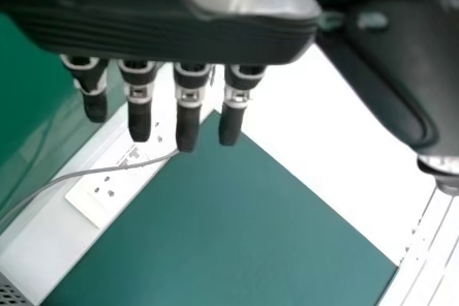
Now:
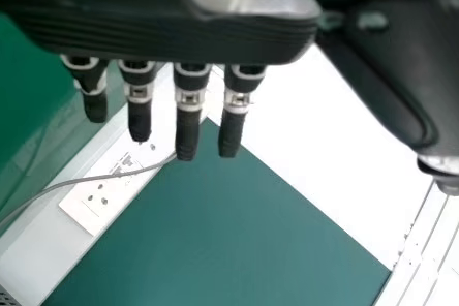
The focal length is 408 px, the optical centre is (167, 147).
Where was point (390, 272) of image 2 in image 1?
[396, 267]
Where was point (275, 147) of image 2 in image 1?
[283, 140]
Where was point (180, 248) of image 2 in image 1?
[186, 241]
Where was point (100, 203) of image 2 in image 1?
[107, 195]
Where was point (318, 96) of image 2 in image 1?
[327, 89]
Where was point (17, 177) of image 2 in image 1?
[22, 168]
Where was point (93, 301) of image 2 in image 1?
[99, 294]
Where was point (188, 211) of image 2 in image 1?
[195, 204]
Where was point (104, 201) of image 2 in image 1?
[111, 193]
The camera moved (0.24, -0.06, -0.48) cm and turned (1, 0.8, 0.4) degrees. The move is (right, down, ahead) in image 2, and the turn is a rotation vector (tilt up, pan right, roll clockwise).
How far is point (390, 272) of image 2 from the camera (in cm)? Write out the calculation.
Same point in image 1: (396, 267)
Lens distortion: too large to triangulate
Estimated depth ≈ 58.5 cm
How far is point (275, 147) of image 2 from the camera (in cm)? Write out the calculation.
Same point in image 1: (283, 140)
Lens distortion: small
With the camera's turn undone = (283, 140) rotated by (-1, -0.8, -0.4) degrees = (277, 146)
Disparity in x = 277 − 275 = 2 px, too small to triangulate
Estimated depth ≈ 60.9 cm
